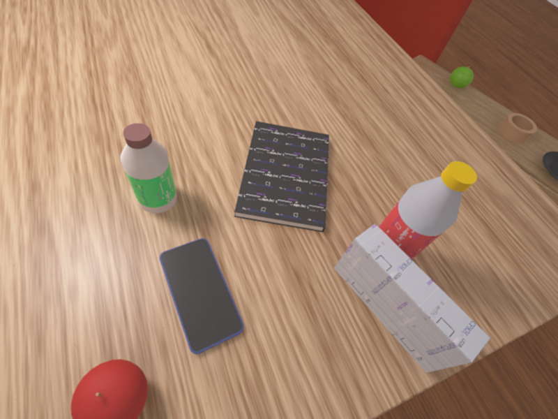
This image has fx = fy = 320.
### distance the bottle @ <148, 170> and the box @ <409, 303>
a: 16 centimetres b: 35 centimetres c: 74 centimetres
b

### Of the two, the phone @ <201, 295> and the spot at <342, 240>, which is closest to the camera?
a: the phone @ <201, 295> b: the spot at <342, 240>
a

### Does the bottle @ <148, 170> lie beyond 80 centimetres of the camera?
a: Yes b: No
b

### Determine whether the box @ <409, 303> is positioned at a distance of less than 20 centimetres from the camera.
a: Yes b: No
b

